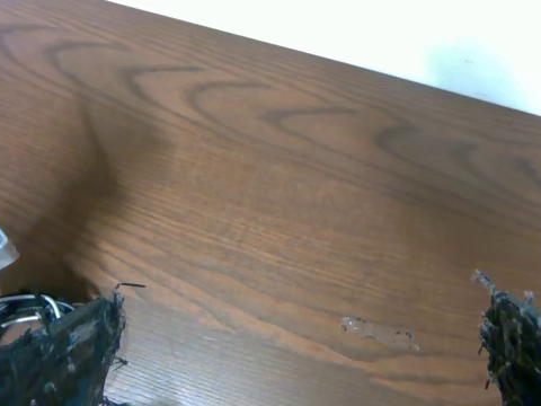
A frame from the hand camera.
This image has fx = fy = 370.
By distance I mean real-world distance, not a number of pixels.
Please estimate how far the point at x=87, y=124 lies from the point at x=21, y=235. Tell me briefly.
148mm or so.

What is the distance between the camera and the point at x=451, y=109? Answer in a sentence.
I'd say 437mm.

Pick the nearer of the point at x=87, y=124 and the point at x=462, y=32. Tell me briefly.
Should be the point at x=462, y=32.

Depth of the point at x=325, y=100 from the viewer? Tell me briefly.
453mm from the camera.

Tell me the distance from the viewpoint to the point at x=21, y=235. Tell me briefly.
Roughly 424mm from the viewpoint.

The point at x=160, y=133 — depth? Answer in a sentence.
It's about 453mm away.

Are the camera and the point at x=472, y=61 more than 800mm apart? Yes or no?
No.

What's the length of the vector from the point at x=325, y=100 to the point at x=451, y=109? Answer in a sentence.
My estimate is 157mm.

